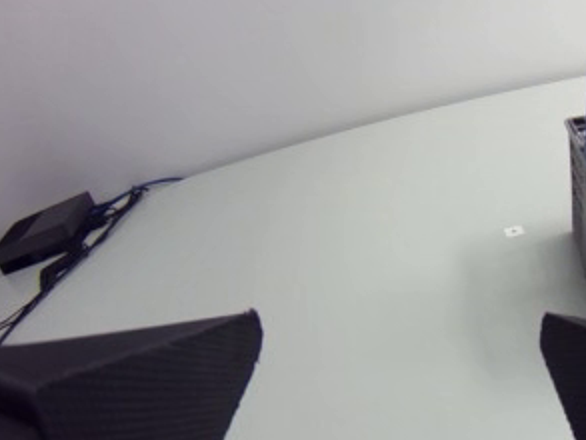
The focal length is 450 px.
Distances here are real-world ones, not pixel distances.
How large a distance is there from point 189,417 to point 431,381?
27.4 centimetres

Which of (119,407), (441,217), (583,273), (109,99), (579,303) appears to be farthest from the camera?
(109,99)

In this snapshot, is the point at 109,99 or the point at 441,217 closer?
the point at 441,217

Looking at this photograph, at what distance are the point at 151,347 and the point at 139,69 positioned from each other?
0.766 meters

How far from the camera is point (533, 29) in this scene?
2.101ft

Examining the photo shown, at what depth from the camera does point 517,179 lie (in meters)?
0.474

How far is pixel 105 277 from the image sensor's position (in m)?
0.630

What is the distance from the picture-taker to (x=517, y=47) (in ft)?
2.173

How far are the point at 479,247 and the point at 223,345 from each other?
1.211ft

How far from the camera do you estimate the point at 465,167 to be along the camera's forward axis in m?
0.533

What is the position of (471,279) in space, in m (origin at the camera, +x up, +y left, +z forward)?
(-0.054, -0.156, 0.378)

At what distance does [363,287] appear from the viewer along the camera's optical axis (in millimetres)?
424

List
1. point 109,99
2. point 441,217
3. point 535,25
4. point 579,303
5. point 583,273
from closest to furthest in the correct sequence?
point 579,303, point 583,273, point 441,217, point 535,25, point 109,99

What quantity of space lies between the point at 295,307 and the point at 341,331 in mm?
64

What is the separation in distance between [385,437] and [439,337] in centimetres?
9.7

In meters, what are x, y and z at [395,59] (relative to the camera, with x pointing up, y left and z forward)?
(0.266, -0.160, 0.700)

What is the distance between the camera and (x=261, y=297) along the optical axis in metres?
0.467

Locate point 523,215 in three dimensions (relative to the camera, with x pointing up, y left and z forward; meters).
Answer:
(0.005, -0.233, 0.421)

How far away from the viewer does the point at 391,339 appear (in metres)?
0.360

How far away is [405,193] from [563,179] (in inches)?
7.45

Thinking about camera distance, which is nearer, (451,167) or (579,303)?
(579,303)

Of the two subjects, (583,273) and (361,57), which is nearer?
(583,273)

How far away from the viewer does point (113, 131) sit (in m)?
0.805
